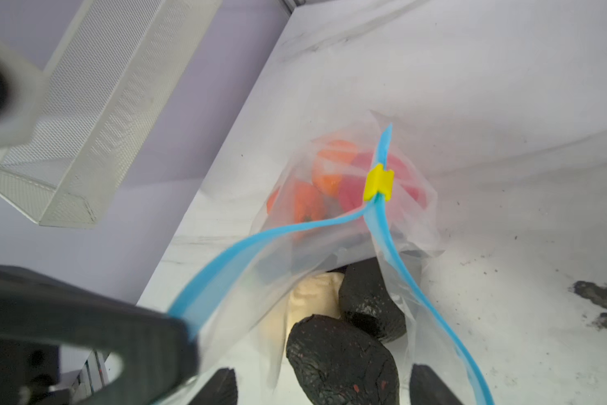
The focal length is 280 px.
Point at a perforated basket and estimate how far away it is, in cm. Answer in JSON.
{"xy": [93, 74], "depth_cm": 37.3}
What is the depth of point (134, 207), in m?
0.491
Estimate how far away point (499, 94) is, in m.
0.253
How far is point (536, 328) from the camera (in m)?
0.188
